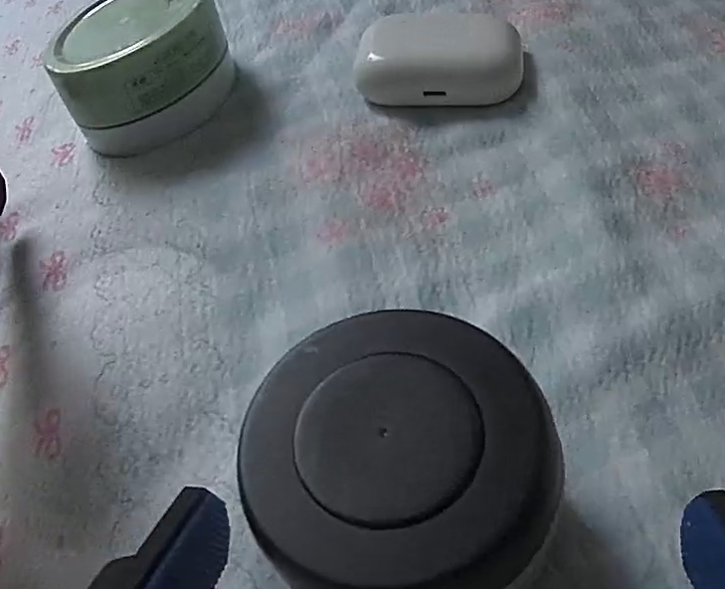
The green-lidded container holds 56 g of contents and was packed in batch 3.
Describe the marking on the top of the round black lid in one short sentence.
It has a circular groove with a tiny dot at its centre.
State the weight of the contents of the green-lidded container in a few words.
56 g of contents
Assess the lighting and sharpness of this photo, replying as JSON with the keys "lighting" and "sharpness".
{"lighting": "dim", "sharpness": "slightly soft"}
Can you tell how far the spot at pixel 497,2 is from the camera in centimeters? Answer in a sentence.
In camera coordinates, the spot at pixel 497,2 has a depth of 23.3 centimeters.
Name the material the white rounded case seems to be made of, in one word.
Plastic
